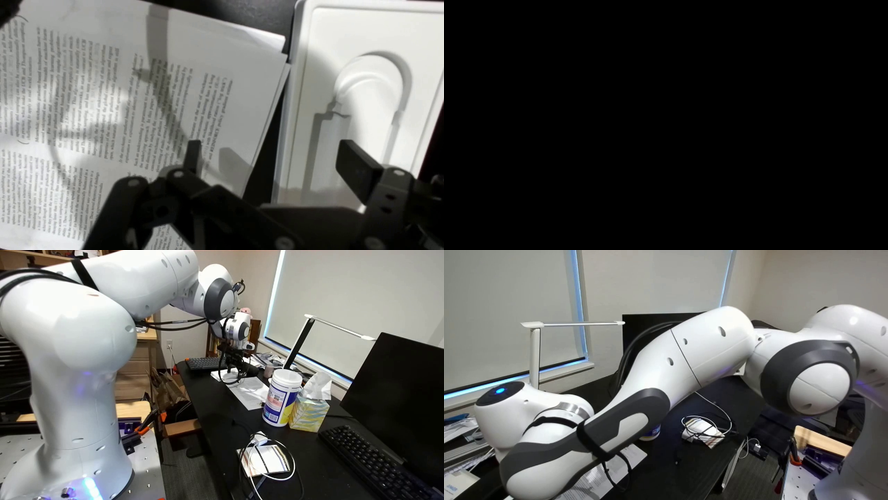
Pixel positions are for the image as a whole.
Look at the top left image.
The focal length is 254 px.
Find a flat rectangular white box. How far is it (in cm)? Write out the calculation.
Location: (367, 31)
Edges: (284, 94), (430, 112)
Apparent size = √((430 − 284)² + (112 − 94)²) = 147 px
Actual size ≈ 9.5 cm
Depth = focal length × actual size / apparent size = 254 × 9.5 / 147 = 16.4 cm
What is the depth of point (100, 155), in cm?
19.2
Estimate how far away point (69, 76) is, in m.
0.173
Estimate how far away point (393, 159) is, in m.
0.179
